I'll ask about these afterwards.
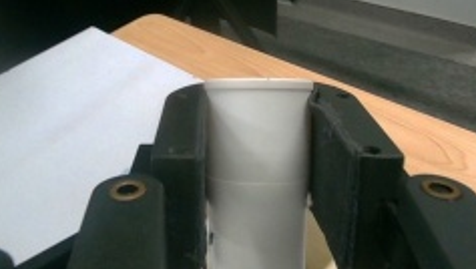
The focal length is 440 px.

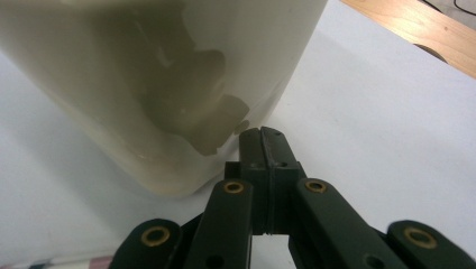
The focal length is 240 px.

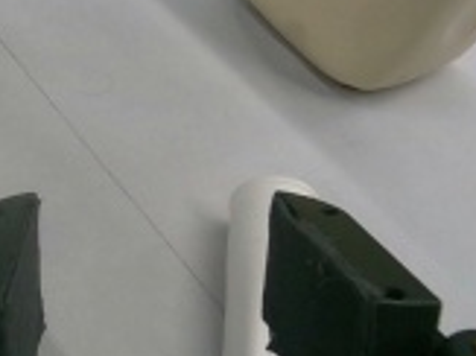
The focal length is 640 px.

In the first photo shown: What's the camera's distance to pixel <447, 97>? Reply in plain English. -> Pixel <447, 97> sits about 135.3 centimeters away.
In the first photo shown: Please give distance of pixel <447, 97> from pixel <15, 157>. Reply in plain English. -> The distance is about 128.3 centimeters.
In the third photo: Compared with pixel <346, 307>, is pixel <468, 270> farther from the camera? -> Yep
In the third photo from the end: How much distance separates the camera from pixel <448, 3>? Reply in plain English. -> About 150.7 centimeters.
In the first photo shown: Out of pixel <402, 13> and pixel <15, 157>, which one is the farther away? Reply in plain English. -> That would be pixel <402, 13>.
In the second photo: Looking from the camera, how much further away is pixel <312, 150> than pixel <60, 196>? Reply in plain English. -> That's about 2.5 centimeters.
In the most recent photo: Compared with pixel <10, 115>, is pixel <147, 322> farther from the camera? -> Nope
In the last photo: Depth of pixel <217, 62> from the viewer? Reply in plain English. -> Around 23.9 centimeters.
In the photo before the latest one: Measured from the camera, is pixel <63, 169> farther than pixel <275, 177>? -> Yep
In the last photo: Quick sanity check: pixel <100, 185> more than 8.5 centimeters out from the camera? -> Yep
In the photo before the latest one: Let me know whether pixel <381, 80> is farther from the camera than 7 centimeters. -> Yep
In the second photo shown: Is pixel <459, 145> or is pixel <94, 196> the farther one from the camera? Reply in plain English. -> Pixel <459, 145> is the more distant one.
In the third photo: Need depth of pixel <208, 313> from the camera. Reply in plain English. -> The camera is 16.9 centimeters from pixel <208, 313>.
